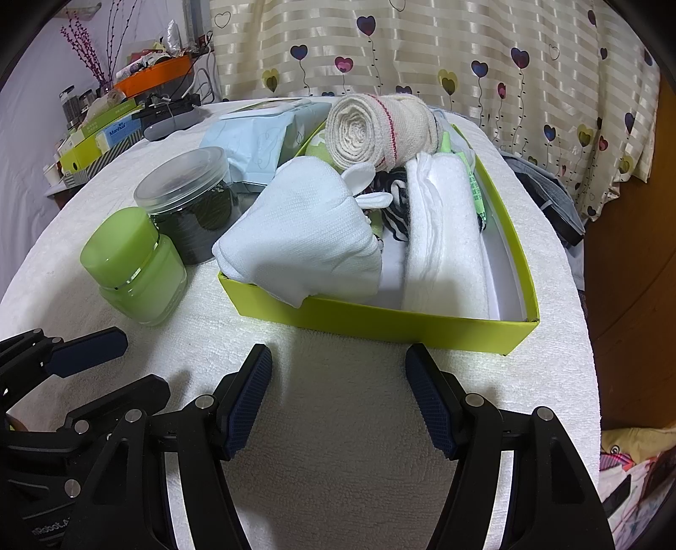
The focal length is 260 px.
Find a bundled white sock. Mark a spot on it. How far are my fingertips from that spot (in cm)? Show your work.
Where the fingertips would meet: at (338, 355), depth ≈ 12.9 cm
Bundled white sock: at (306, 239), depth ≈ 8.9 cm
Forward = object depth − fingertip depth = 8.9 − 12.9 = -4.0 cm
Right of the fingertips ≈ -1.1 cm
Down from the fingertips ≈ -5.2 cm
Straight-line distance = √(forward² + right² + down²) = √((-4.0)² + (-1.1)² + (-5.2)²) = 6.7 cm
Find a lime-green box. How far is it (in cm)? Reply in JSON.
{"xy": [508, 266], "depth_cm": 12.6}
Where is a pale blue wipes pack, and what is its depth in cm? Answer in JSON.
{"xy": [259, 140], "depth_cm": 17.1}
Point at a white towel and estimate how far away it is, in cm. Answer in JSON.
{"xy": [444, 281], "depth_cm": 11.2}
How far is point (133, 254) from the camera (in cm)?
10.2
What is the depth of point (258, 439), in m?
0.098
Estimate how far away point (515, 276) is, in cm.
11.6
